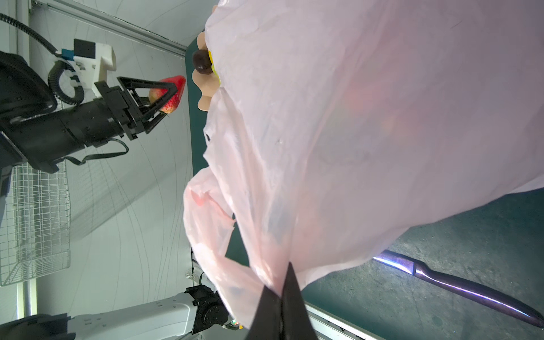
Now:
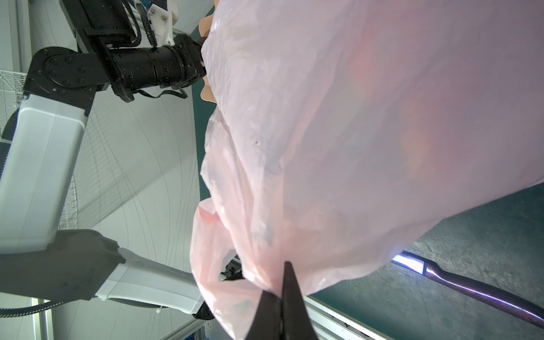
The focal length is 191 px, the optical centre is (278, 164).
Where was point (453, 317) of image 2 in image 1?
[442, 314]
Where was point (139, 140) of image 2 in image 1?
[135, 149]
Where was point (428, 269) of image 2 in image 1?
[417, 269]
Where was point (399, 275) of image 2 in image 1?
[391, 276]
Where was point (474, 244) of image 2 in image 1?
[458, 243]
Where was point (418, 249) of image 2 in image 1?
[407, 250]
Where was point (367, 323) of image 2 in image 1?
[362, 326]
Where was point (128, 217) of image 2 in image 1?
[121, 227]
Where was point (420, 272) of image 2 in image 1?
[410, 272]
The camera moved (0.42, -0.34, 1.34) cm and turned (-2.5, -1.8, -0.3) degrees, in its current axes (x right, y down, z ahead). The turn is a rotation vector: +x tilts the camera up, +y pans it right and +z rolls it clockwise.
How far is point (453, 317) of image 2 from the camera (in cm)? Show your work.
Match in image 1: (442, 314)
Lens distortion: small, but non-square pixels can throw off triangulation
Depth: about 23.5 cm
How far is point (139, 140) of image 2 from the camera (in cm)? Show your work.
Match in image 1: (135, 149)
Lens distortion: small
Without the rotation = (135, 149) rotated by (2.5, 1.8, 0.3) degrees = (144, 140)
Disparity in x = 144 - 139 = 5 px, too small to triangulate
Depth: about 61.8 cm
